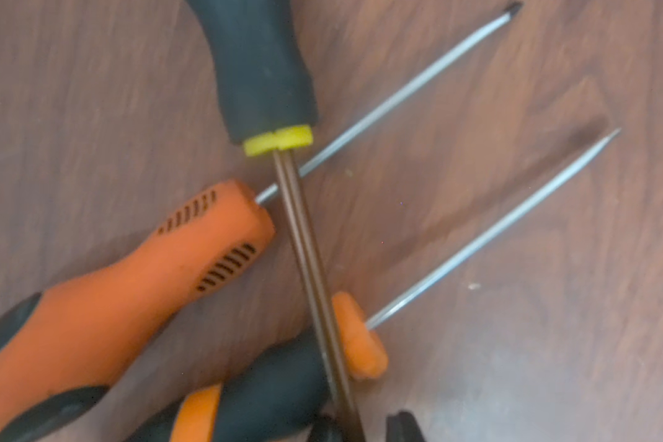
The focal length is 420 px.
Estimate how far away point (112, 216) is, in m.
0.099
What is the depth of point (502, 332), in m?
0.107
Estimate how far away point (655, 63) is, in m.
0.101
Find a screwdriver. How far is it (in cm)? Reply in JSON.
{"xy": [35, 371], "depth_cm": 7.8}
